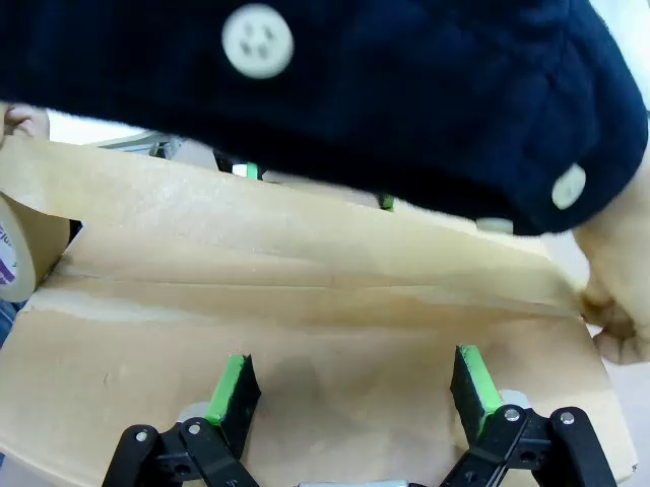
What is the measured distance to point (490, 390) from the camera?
0.343ft

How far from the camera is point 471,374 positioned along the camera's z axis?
11.4 centimetres

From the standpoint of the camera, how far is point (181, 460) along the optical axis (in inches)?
3.24

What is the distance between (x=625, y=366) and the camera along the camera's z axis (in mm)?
247
